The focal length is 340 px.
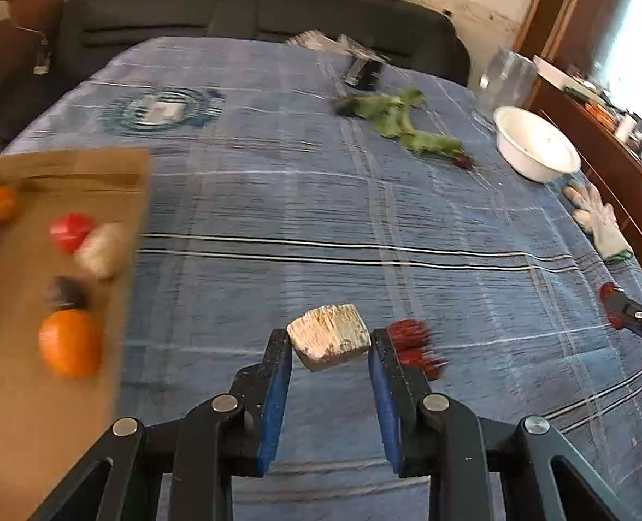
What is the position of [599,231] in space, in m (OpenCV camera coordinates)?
(0.377, -0.036, 0.339)

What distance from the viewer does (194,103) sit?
14.35 inches

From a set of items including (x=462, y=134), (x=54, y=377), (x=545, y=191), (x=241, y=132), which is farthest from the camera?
(x=462, y=134)

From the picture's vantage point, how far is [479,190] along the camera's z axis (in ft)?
1.15

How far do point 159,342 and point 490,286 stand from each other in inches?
10.01

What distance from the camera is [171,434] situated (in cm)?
7.0

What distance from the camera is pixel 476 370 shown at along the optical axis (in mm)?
205

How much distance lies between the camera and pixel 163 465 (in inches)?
2.52

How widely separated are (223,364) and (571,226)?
42.6 cm

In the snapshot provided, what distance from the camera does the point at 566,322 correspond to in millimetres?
249

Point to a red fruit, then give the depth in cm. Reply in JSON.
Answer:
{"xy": [69, 231], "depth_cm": 17.9}

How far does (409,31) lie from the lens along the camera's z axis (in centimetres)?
108.3

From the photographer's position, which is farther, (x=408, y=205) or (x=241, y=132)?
(x=241, y=132)

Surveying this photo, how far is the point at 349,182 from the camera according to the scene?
0.30 m

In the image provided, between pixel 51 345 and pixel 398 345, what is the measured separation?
19.7 cm

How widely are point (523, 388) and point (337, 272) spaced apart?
0.538 ft

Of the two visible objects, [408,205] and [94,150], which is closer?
[94,150]

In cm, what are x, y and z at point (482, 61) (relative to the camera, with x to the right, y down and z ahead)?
(78.4, -96.8, 129.0)
